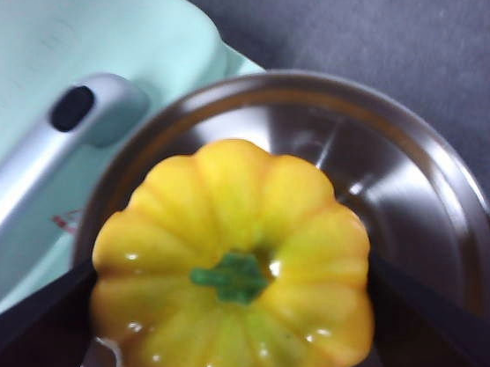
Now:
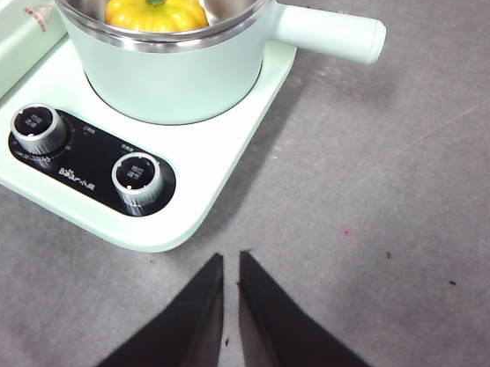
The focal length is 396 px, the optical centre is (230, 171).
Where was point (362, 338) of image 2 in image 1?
out of view
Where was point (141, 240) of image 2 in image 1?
out of view
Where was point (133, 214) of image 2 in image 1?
out of view
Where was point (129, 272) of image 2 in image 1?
out of view
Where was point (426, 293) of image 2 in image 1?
out of view
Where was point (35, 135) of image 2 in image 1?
out of view
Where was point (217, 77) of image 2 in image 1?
out of view
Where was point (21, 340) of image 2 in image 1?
out of view
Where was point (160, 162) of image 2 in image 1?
out of view
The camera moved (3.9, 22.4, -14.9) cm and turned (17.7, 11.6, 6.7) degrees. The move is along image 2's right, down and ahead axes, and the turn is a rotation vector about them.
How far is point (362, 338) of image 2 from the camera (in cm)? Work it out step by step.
In image 1: out of view, so can't triangulate
Depth ≈ 29.8 cm
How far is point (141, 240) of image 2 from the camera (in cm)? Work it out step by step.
In image 1: out of view, so can't triangulate
Depth ≈ 27.1 cm
